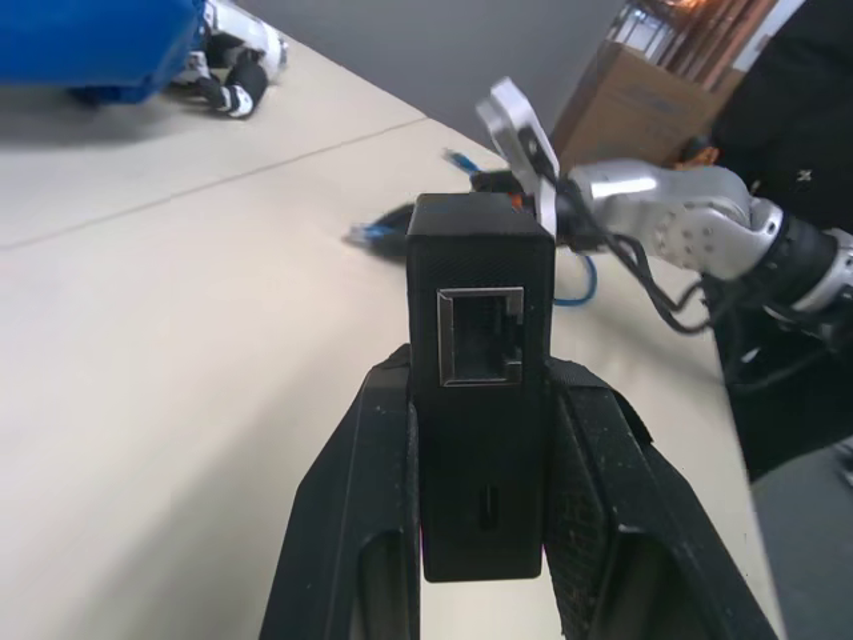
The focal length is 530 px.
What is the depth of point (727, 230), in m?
0.333
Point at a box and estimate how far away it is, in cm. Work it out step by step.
Location: (477, 400)
Edge pixels: (407, 388), (547, 388)
Span in the image = 547 - 407 = 140 px
Physical span: about 2.0 cm
Distance = focal length * physical span / span in the image = 530 * 2.0 / 140 = 7.6 cm
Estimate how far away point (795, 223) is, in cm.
33.8
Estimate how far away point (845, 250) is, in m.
0.342
